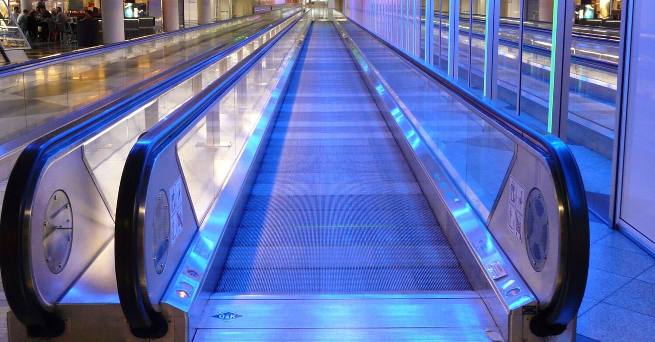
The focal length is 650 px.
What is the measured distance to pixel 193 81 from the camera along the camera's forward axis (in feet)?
28.9

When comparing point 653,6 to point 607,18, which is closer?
point 653,6

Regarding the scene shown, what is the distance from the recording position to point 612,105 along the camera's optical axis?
7469 mm

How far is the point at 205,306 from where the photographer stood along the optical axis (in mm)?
3107

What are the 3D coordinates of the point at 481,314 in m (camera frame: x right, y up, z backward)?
(0.72, -0.67, -3.03)

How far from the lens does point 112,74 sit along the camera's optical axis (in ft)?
35.4

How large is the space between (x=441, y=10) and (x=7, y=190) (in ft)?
31.3

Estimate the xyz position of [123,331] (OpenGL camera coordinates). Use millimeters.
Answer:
(-840, -663, -2664)

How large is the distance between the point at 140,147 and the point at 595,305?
2.37 metres

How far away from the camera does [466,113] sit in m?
4.44

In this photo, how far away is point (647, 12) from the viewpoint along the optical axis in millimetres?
4184

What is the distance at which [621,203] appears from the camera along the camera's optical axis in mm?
4570

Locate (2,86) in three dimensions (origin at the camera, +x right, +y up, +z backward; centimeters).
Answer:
(-362, 94, -718)

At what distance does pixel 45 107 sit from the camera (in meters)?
8.40

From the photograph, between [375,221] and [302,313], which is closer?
[302,313]

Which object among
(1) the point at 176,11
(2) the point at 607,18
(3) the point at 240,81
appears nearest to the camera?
(2) the point at 607,18

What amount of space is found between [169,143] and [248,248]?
156 cm

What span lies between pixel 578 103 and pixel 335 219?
4.03 metres

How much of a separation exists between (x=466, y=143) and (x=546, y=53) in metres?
2.00

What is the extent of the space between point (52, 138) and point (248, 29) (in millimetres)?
24062

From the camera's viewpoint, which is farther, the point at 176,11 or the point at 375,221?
the point at 176,11

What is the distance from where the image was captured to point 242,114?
6.43 meters

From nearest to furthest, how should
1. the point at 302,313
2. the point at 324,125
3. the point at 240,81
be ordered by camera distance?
the point at 302,313, the point at 240,81, the point at 324,125
